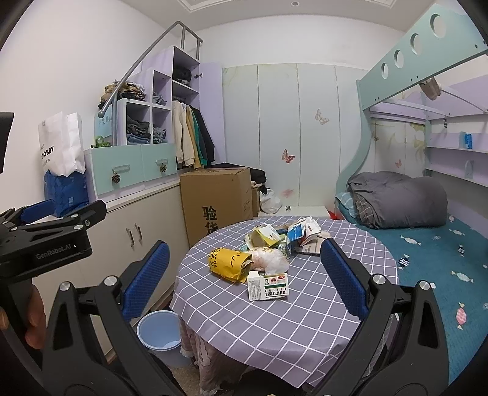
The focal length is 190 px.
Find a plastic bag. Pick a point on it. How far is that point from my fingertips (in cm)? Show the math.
Where the fingertips would meet: at (246, 239), depth: about 12.9 cm
Plastic bag: at (271, 204), depth: about 165.0 cm
Ahead = object depth - fingertip depth = 165.0 - 12.9 = 152.1 cm
Right of the fingertips: about 23.6 cm
Down from the fingertips: about 11.0 cm
Total distance = sqrt(ahead^2 + right^2 + down^2) = sqrt(152.1^2 + 23.6^2 + 11.0^2) = 154.3 cm
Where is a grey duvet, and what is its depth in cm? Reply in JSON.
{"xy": [389, 199], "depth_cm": 100.5}
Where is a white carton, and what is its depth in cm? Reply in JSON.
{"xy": [263, 288], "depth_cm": 30.8}
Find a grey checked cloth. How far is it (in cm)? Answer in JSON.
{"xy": [295, 337], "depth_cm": 20.8}
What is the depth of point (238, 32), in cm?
157.3
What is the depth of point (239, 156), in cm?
185.6
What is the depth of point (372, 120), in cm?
144.5
